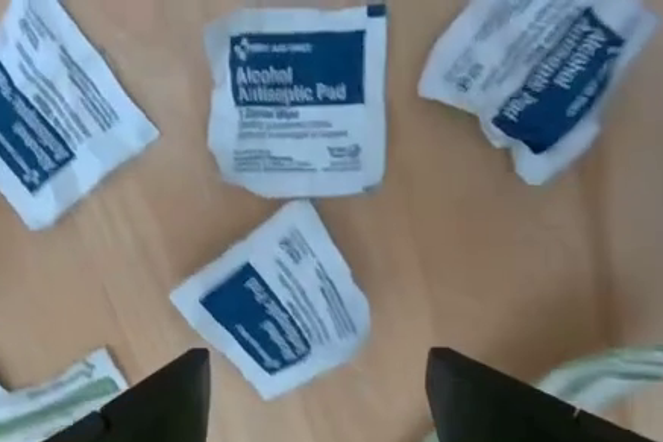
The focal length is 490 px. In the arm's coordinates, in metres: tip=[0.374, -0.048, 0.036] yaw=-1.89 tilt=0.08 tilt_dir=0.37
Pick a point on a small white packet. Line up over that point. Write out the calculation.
Small white packet: pixel (272, 303)
Spot straight below the gripper: (311, 305)
Offset right in the picture ≈ -0.012 m
Offset up in the picture ≈ 0.000 m
Picture right, in the arm's axes = (cos(yaw), sin(yaw)) = (cos(-1.89), sin(-1.89)) = (-0.314, -0.949)
Picture up, in the arm's axes = (-sin(yaw), cos(yaw)) = (0.949, -0.314)
Move = offset right × picture right + offset up × picture up = -0.012 × (-0.314, -0.949) + 0.000 × (0.949, -0.314) = (0.004, 0.011) m
New position = tip + move = (0.374, -0.048) + (0.004, 0.011) = (0.378, -0.037) m
Length of the move = √(0.004² + 0.011²) = 0.012 m
Already lined up (within 0.02 m)? 0.012 < 0.02, so yes
